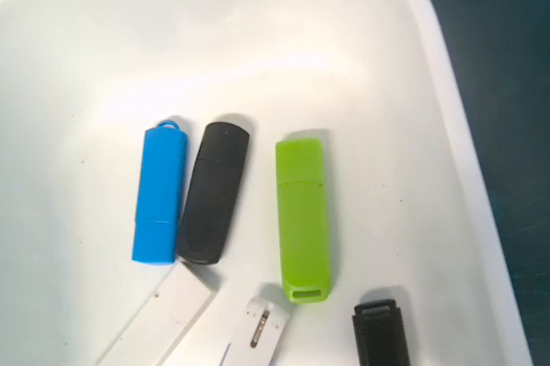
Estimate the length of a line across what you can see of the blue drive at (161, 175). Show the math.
True size ≈ 5.6 cm
Edge pixels: (152, 264), (168, 120)
Apparent size = √((168 − 152)² + (264 − 120)²) = 145 px
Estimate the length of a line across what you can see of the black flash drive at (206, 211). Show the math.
True size ≈ 5.5 cm
Edge pixels: (194, 263), (229, 124)
Apparent size = √((229 − 194)² + (263 − 124)²) = 143 px
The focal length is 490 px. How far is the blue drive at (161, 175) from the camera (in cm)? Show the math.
Distance = focal length × true size ÷ apparent size = 490 × 5.6 ÷ 145 = 18.9 cm
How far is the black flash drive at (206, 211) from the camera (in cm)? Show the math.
Distance = focal length × true size ÷ apparent size = 490 × 5.5 ÷ 143 = 18.8 cm
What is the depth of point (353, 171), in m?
0.20
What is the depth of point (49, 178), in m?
0.20
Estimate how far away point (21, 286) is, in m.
0.18
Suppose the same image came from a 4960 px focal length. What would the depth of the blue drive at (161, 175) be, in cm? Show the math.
Distance = focal length × true size ÷ apparent size = 4960 × 5.6 ÷ 145 = 191.6 cm
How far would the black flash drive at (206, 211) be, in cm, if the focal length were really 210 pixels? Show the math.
Distance = focal length × true size ÷ apparent size = 210 × 5.5 ÷ 143 = 8.1 cm
